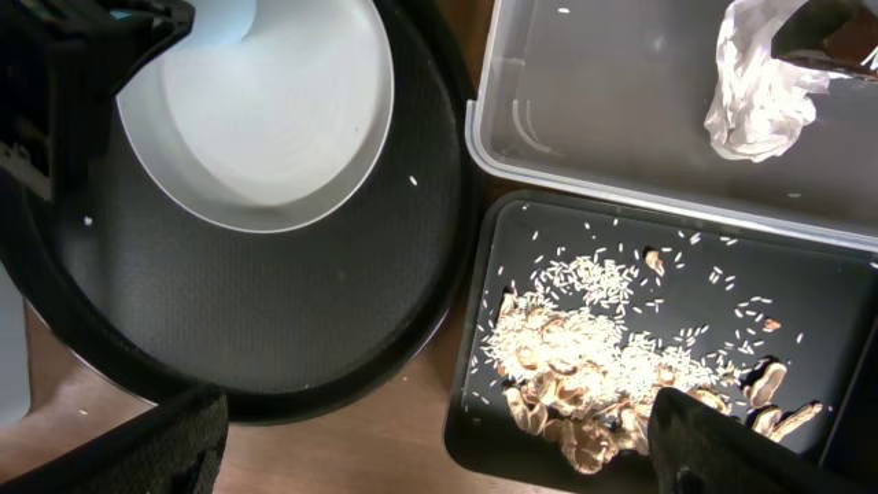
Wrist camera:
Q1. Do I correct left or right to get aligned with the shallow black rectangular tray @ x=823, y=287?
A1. right

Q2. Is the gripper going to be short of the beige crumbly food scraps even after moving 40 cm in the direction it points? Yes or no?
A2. no

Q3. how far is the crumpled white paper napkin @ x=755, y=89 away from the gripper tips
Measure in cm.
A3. 24

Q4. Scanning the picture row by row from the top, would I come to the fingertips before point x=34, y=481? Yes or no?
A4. yes

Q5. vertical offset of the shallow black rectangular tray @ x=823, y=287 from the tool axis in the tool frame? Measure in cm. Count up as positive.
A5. -7

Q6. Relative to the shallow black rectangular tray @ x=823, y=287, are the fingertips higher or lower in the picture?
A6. lower

